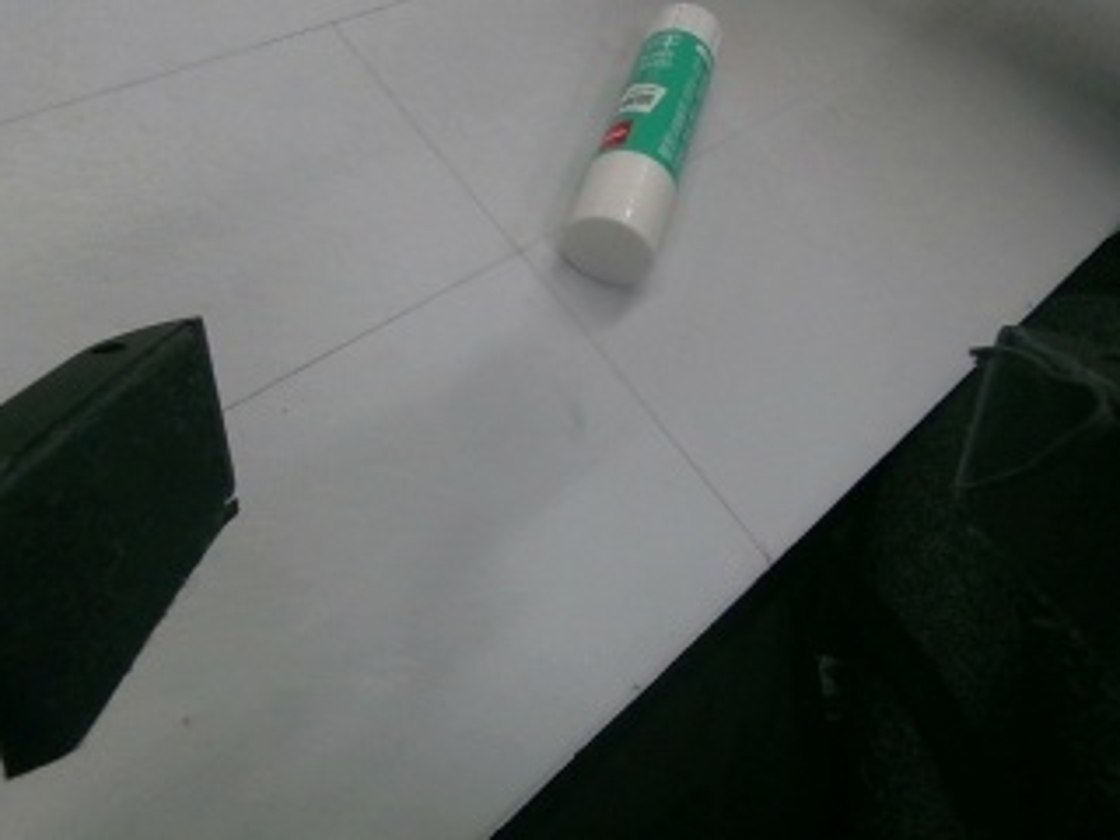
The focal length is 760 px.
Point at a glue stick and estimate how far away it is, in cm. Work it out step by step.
Location: (621, 211)
Edge pixels: (610, 127), (684, 157)
Apparent span = sqrt((684 - 610)^2 + (157 - 127)^2) = 80 px
Actual span: about 2.2 cm
Depth = focal length * actual span / apparent span = 760 * 2.2 / 80 = 20.9 cm
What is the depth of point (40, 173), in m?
0.181
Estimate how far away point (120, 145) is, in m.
0.190
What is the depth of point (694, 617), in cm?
18.4
